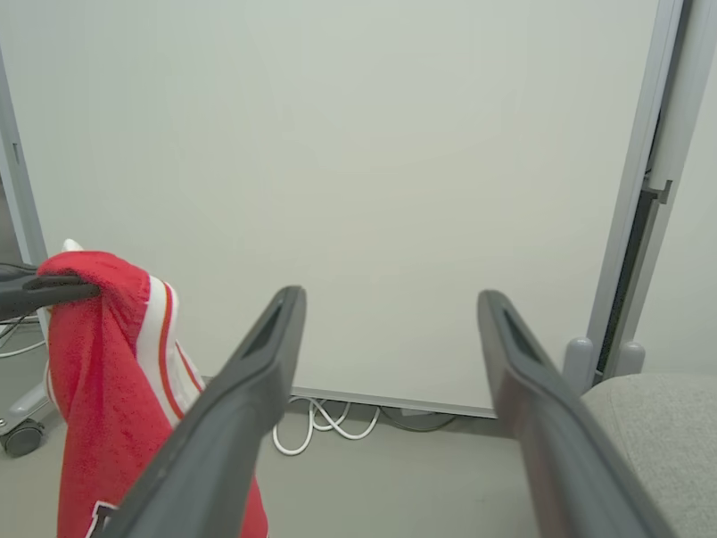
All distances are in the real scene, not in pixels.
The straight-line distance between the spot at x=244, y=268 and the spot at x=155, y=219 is 17.1 centimeters.
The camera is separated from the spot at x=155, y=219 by 77.2 centimeters.
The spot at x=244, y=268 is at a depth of 77.2 centimeters.
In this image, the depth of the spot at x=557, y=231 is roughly 63.6 centimeters.
